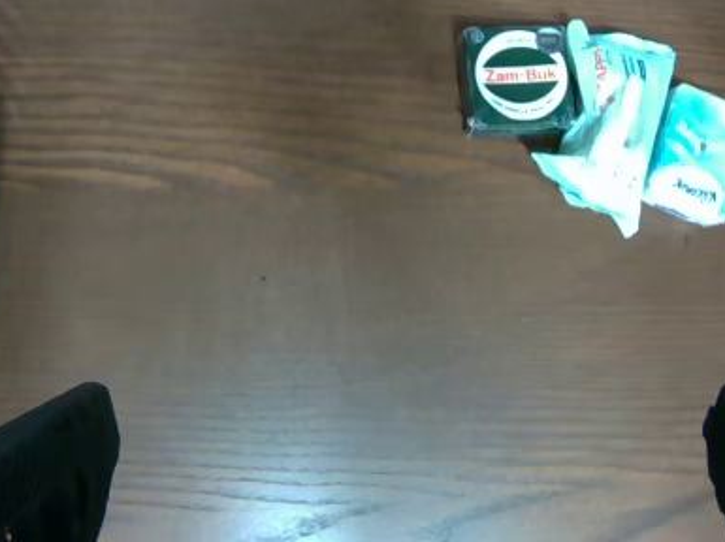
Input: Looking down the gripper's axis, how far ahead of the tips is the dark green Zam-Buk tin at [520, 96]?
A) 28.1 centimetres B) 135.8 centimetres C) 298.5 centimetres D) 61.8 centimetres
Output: A) 28.1 centimetres
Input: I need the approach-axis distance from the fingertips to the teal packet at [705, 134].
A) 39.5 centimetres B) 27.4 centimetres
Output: B) 27.4 centimetres
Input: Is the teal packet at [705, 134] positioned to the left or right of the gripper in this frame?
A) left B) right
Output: B) right
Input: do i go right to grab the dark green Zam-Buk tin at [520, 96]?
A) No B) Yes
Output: B) Yes
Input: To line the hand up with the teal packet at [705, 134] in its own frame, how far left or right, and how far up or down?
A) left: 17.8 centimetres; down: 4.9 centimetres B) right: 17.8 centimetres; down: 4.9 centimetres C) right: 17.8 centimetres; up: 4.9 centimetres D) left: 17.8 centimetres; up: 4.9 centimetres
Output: B) right: 17.8 centimetres; down: 4.9 centimetres
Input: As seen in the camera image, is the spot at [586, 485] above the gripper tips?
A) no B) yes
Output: A) no
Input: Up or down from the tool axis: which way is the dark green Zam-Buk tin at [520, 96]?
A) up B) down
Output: B) down
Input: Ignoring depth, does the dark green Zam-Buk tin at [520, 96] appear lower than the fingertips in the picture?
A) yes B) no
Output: B) no
